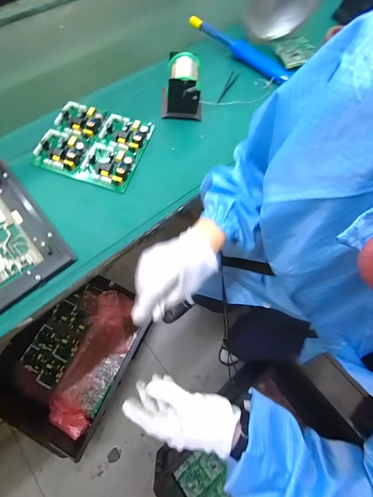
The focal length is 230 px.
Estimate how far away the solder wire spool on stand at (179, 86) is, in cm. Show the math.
Edges: (181, 52), (181, 119)
True size ≈ 14.2 cm
Size in pixels = 119 − 52 = 67 px
Depth = focal length × true size / size in pixels = 230 × 14.2 / 67 = 48.7 cm
